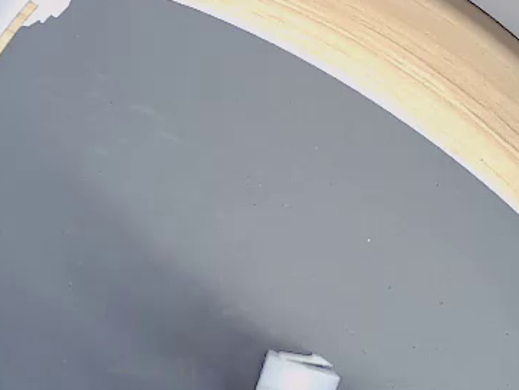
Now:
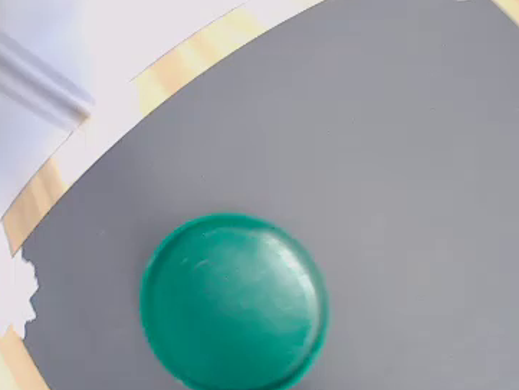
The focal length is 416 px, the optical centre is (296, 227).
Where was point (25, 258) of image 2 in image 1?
out of view
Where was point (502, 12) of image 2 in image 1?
out of view
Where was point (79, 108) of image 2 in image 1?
out of view
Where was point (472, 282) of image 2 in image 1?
[42, 348]
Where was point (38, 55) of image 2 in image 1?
out of view
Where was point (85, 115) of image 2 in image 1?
out of view
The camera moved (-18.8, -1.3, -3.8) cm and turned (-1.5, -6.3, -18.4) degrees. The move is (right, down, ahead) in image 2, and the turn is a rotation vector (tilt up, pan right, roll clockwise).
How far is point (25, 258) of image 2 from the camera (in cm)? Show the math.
Match in image 1: out of view, so can't triangulate
Estimated depth ≈ 18.9 cm
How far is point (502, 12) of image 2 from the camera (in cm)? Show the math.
Match in image 1: out of view, so can't triangulate
Estimated depth ≈ 19.7 cm
